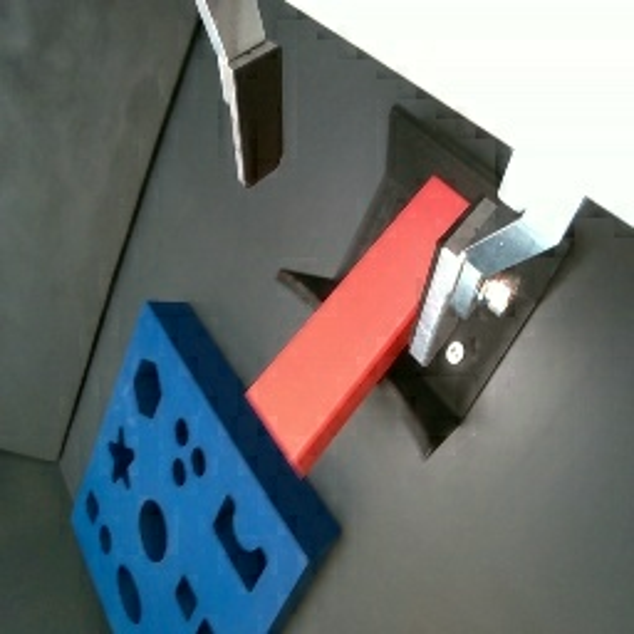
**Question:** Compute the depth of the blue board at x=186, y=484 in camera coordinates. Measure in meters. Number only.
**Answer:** 0.327

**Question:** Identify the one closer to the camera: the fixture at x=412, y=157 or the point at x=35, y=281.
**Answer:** fixture at x=412, y=157

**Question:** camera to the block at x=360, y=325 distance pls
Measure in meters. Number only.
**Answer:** 0.209

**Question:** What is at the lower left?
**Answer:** A blue board with shaped cutouts

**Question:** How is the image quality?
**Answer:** The image is a bit soft and low-resolution, with a blown-out white area at the upper right.

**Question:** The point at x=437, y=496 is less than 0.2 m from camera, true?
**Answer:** no

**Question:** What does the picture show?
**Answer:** A red rectangular block sits in a black holder beside a blue board with shaped holes on a dark grey surface, with gripper fingers in view.

